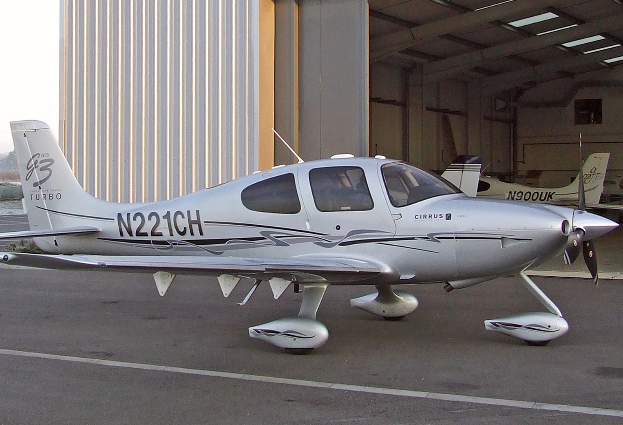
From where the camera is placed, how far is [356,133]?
1375 cm

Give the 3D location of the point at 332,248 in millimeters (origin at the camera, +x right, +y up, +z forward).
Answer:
(208, -354, 7305)

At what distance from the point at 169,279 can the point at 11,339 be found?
1.98 m

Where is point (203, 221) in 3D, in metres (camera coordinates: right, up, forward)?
(-1.17, -0.09, 7.93)

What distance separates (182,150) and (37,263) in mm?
8885

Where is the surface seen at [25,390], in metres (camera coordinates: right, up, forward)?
(-2.21, -1.37, 5.61)

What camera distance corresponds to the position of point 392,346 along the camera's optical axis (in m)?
7.17

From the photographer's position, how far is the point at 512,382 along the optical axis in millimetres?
5721

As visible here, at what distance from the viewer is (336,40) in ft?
45.8

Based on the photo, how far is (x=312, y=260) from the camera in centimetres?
713

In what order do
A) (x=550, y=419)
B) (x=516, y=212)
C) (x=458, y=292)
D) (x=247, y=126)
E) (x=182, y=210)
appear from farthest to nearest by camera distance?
1. (x=247, y=126)
2. (x=458, y=292)
3. (x=182, y=210)
4. (x=516, y=212)
5. (x=550, y=419)

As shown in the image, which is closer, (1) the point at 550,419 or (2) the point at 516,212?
(1) the point at 550,419

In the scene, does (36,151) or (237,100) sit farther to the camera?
(237,100)

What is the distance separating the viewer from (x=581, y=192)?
319 inches

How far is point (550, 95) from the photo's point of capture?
1352 inches

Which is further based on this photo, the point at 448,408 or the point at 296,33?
the point at 296,33

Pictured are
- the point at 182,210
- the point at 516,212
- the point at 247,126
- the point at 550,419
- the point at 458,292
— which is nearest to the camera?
the point at 550,419

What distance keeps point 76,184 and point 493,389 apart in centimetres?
606

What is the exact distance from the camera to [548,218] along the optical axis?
669 centimetres

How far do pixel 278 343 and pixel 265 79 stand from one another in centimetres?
825

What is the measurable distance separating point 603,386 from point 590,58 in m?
26.4

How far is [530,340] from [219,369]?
2942mm

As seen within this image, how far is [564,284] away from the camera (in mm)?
11400
